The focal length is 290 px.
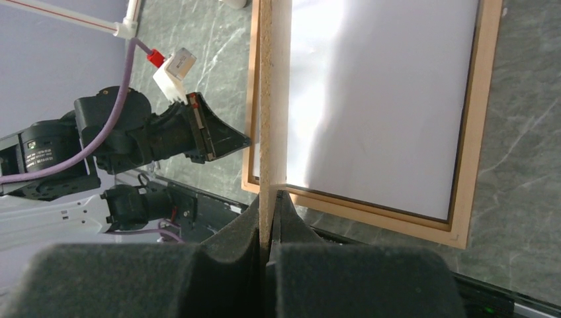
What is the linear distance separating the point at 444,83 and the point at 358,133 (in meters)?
0.12

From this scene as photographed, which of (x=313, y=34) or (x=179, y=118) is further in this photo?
(x=313, y=34)

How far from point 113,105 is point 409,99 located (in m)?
0.33

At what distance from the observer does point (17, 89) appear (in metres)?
0.64

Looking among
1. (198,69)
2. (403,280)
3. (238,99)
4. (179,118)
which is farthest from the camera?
(198,69)

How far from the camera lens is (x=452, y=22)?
31.0 cm

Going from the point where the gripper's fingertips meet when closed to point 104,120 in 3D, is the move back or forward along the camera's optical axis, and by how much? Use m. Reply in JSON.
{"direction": "forward", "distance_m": 0.142}

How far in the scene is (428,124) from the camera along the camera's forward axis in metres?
0.33

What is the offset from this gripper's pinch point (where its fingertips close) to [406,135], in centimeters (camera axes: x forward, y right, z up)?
(19.7, 15.2, 4.6)

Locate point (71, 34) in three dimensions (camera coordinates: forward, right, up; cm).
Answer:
(70.9, -53.5, 30.7)

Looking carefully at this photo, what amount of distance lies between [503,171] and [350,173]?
0.551 ft

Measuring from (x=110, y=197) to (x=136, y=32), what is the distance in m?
0.45

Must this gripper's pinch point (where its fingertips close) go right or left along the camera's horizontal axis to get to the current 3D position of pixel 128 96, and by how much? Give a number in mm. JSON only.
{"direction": "left", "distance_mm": 163}

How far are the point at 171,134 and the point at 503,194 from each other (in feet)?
1.27

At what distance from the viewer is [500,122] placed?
0.29 meters

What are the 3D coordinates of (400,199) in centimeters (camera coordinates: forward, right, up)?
(35.4, 14.2, -5.1)

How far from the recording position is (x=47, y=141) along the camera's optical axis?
1.023ft

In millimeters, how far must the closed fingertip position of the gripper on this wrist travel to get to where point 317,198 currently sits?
271

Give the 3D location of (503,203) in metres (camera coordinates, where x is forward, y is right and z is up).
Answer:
(0.291, 0.223, -0.047)

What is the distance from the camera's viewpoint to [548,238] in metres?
0.27

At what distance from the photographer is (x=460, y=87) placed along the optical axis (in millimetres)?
309

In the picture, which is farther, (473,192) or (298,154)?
(298,154)

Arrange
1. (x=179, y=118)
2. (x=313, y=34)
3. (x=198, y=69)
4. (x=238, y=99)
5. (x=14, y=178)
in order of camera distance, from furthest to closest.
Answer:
(x=198, y=69), (x=238, y=99), (x=313, y=34), (x=179, y=118), (x=14, y=178)

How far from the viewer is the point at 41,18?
0.66 meters

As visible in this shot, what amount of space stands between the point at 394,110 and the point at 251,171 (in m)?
0.26

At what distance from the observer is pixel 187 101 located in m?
0.38

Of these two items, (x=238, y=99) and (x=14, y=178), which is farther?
(x=238, y=99)
